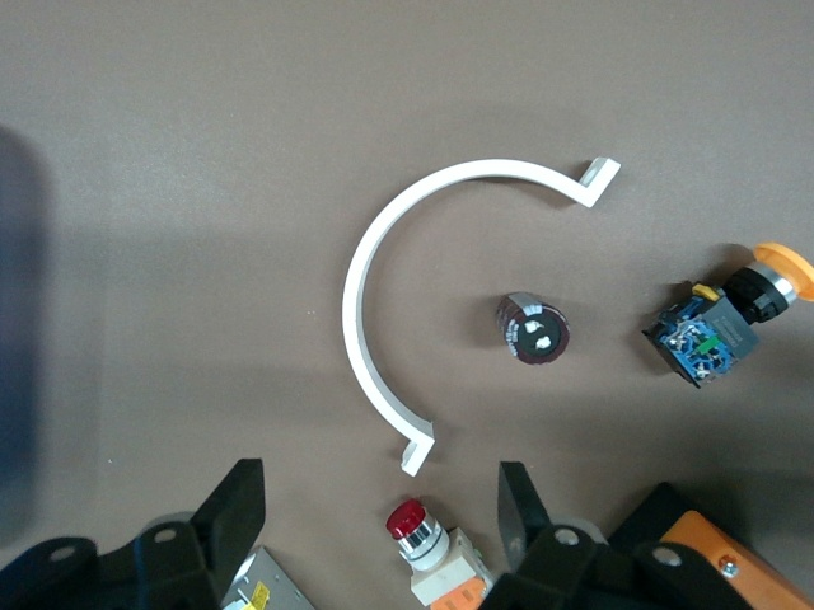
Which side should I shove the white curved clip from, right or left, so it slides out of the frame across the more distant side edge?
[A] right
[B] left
[A]
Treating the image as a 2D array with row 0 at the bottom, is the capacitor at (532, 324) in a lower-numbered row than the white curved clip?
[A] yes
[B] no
[A]
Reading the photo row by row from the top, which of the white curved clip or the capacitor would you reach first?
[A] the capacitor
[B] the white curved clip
[B]
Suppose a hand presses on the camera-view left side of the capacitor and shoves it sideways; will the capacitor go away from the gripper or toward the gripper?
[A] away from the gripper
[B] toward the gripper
[A]
